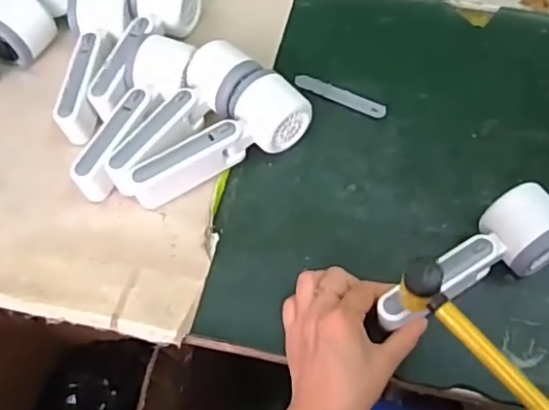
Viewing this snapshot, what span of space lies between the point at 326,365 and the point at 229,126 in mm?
219

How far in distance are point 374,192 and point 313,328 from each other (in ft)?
0.507

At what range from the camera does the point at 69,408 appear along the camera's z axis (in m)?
0.984

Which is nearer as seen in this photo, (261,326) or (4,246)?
(261,326)

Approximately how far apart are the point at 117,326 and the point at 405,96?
0.337m

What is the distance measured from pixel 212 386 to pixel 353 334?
1.594ft

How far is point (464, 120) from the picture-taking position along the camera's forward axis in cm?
55.7

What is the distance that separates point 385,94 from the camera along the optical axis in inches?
22.62

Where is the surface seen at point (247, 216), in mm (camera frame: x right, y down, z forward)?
(-23, 10, 522)

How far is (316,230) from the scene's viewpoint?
0.513 metres

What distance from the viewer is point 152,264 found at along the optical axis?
502 millimetres

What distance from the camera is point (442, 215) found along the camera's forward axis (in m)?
0.510

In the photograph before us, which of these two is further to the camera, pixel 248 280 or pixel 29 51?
pixel 29 51

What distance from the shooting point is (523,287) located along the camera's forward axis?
18.56 inches

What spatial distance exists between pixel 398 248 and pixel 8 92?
41.4 centimetres

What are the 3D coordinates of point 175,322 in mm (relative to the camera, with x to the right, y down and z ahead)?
(-79, 94, 476)

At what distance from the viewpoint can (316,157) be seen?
54.5 cm

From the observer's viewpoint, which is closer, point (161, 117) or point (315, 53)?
point (161, 117)

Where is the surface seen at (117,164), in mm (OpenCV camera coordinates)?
(-131, -34, 503)

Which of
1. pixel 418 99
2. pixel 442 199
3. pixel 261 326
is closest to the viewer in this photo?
pixel 261 326

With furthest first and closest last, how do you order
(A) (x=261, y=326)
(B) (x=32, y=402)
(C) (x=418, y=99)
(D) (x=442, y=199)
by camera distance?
1. (B) (x=32, y=402)
2. (C) (x=418, y=99)
3. (D) (x=442, y=199)
4. (A) (x=261, y=326)

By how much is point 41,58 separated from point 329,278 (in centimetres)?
39.1

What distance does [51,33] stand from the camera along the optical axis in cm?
61.7
